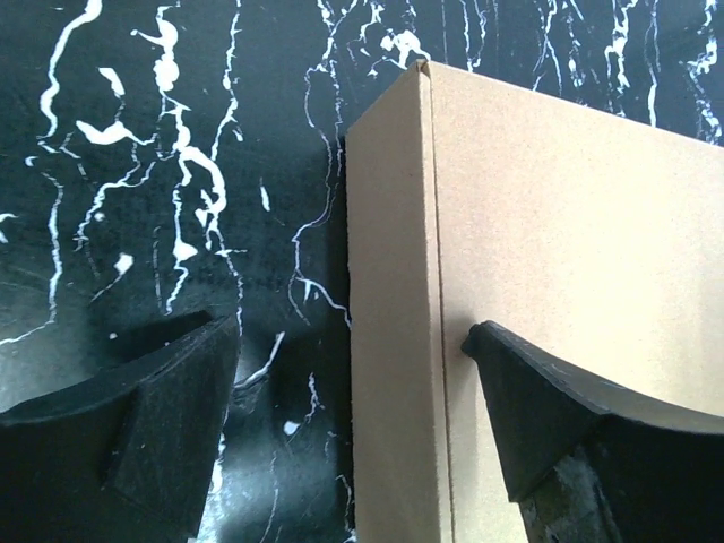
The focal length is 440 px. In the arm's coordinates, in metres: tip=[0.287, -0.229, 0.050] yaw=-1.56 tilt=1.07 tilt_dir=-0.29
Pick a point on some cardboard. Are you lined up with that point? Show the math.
Cardboard: pixel (557, 220)
Spot straight below the gripper: (308, 332)
Offset right in the picture ≈ 0.081 m
Offset up in the picture ≈ 0.046 m
Picture right, in the arm's axes = (cos(yaw), sin(yaw)) = (cos(-1.56), sin(-1.56)) = (0.011, -1.000)
Picture up, in the arm's axes = (-sin(yaw), cos(yaw)) = (1.000, 0.011)
Move = offset right · picture right + offset up · picture up = 0.081 · (0.011, -1.000) + 0.046 · (1.000, 0.011) = (0.047, -0.080) m
New position = tip + move = (0.287, -0.229) + (0.047, -0.080) = (0.334, -0.309) m
Distance to move = √(0.047² + (-0.080)²) = 0.093 m
Lined up (within 0.02 m)? 0.093 ≥ 0.02, so no
